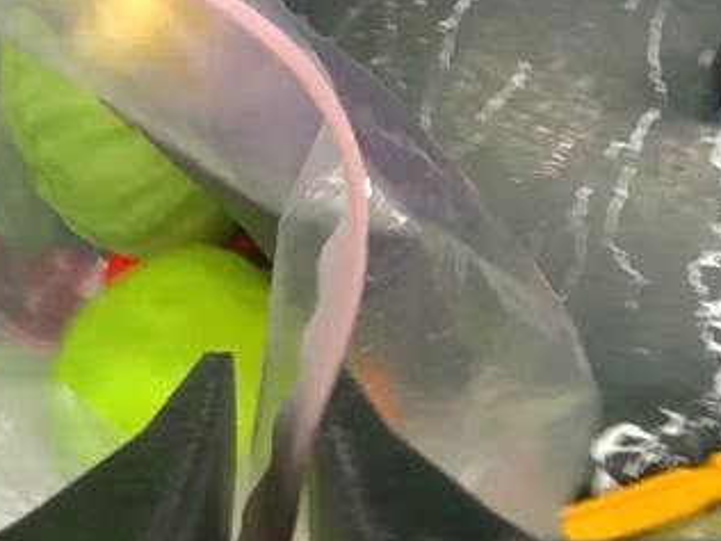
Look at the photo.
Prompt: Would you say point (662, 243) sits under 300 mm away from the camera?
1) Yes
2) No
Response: 2)

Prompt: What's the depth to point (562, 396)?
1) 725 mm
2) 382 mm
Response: 2)

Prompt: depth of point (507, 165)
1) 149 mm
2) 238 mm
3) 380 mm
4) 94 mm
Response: 3)

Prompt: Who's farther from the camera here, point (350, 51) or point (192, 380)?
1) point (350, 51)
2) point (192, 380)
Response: 1)

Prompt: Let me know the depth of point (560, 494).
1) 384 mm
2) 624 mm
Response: 1)

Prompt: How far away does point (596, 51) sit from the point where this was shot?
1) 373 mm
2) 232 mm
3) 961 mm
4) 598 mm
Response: 1)

